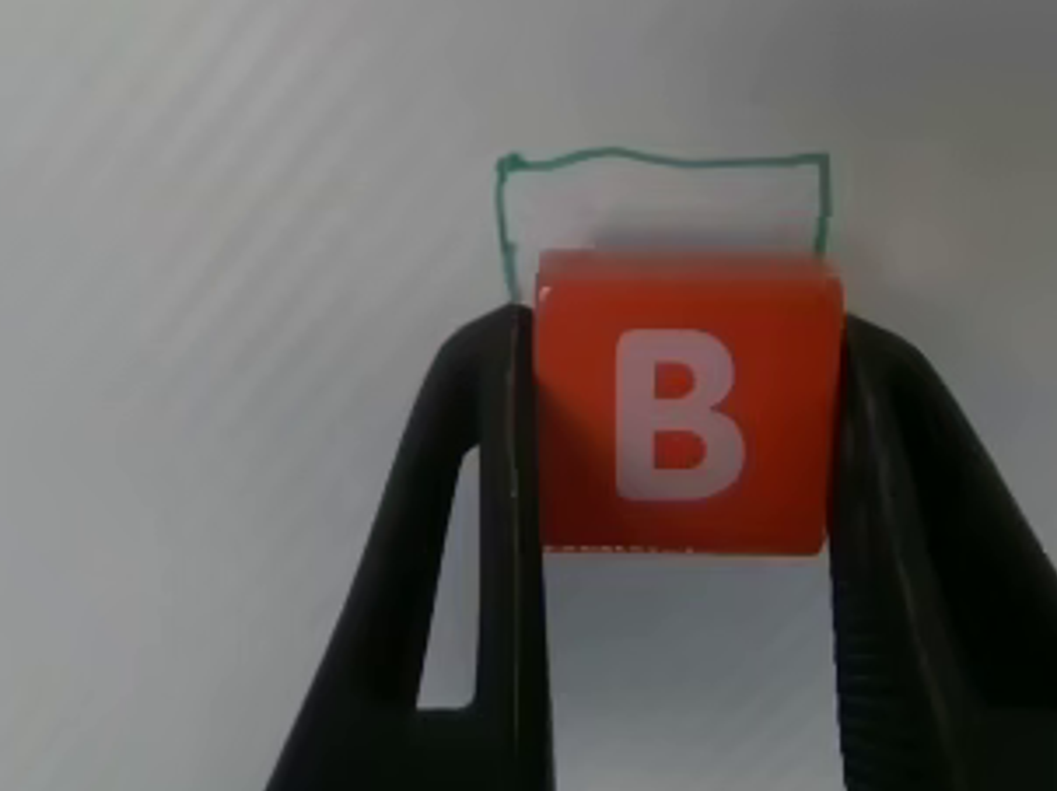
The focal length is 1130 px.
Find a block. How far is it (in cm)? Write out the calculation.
Position in the image: (684, 341)
Edges: (540, 404), (834, 404)
Size in the image = 834 - 540 = 294 px
Actual size ~ 2.9 cm
Distance from the camera = focal length * actual size / size in the image = 1130 * 2.9 / 294 = 11.1 cm
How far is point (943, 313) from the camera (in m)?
0.143
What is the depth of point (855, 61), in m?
0.130
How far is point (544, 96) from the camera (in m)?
0.131
